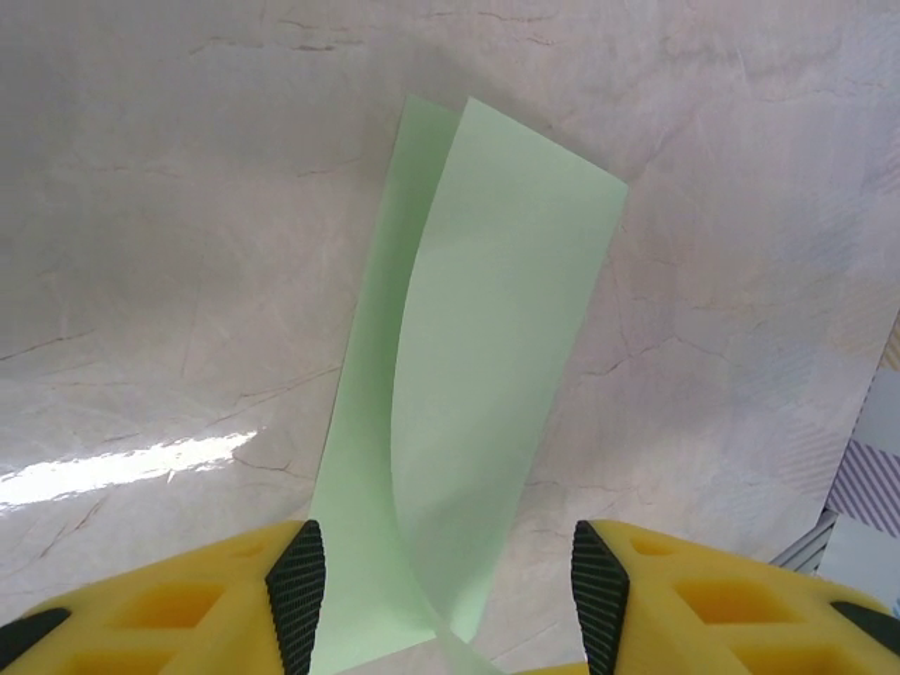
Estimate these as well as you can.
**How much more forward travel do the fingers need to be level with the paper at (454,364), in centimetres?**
9.1 centimetres

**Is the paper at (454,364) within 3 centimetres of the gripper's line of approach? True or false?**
True

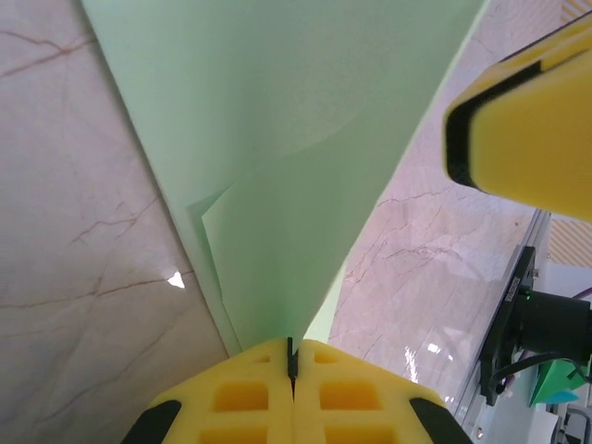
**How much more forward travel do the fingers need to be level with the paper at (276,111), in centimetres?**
2.7 centimetres

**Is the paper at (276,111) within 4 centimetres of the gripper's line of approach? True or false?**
False

